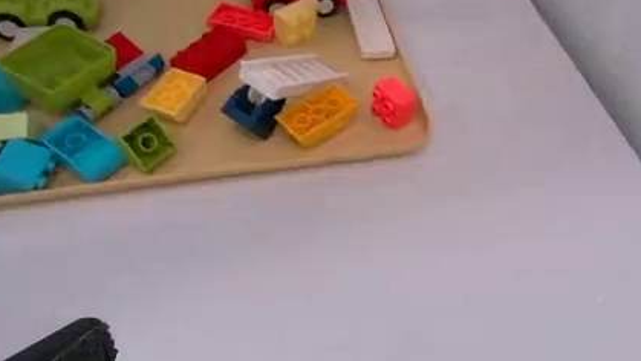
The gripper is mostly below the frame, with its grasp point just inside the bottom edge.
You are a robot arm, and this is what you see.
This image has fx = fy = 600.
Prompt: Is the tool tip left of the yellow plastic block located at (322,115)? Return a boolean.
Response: False

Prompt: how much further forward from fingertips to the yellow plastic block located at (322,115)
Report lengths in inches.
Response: 14.7in more.

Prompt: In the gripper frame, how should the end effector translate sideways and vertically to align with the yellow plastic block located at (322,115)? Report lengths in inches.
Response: Shift 2.6in to the left and 5.1in down.

